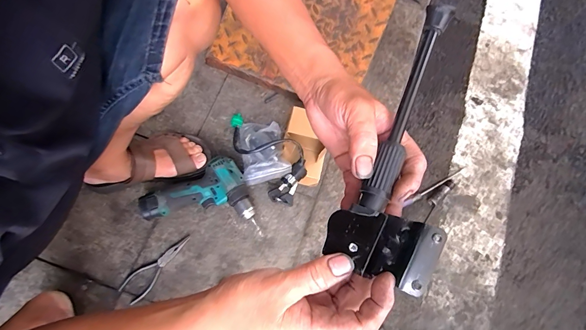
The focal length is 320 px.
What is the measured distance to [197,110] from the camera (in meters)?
0.737

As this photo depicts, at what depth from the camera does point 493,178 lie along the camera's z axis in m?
0.768

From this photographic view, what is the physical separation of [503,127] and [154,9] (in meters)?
0.839

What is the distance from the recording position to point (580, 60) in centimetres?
88.2

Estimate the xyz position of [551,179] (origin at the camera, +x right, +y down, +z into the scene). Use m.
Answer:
(0.632, 0.034, 0.773)

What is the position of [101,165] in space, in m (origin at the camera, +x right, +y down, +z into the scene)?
(-0.340, 0.001, 0.563)

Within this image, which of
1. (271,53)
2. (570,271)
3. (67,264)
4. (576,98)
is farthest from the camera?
(576,98)

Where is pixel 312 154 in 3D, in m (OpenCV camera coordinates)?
(0.043, -0.023, 0.714)

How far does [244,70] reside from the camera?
745 millimetres

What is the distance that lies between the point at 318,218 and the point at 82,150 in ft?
1.547

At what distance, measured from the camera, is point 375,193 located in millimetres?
265

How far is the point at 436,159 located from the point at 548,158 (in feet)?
0.914

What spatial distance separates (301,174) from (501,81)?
0.622m

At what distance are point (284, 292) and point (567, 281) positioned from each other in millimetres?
780

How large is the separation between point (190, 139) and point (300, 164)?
247 millimetres

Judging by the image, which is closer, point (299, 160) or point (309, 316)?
point (309, 316)

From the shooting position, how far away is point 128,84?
1.233 feet

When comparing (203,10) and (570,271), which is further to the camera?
(570,271)

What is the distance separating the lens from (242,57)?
0.743 metres

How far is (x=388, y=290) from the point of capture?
0.241m

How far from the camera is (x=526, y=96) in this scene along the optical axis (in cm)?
84.6

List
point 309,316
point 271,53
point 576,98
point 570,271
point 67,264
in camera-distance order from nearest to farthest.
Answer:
point 309,316 < point 271,53 < point 67,264 < point 570,271 < point 576,98

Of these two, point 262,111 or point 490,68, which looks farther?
point 490,68
